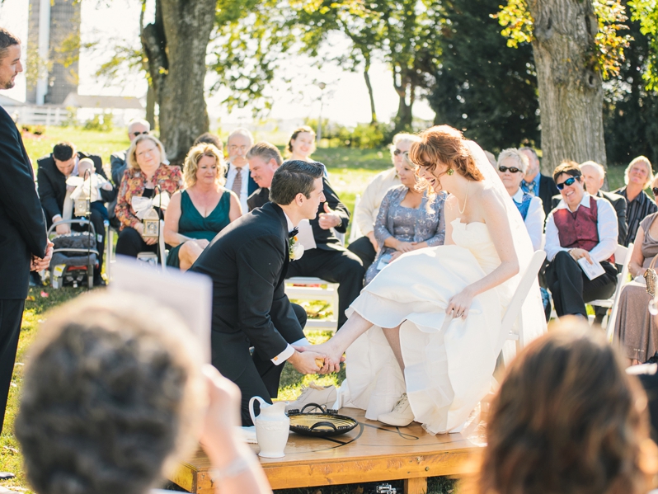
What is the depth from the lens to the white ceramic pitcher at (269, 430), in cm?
338.1
